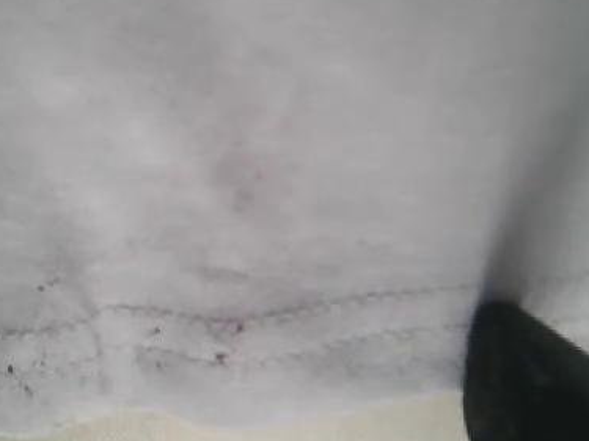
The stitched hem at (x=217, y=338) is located 0.4 cm from the end effector's fingertips.
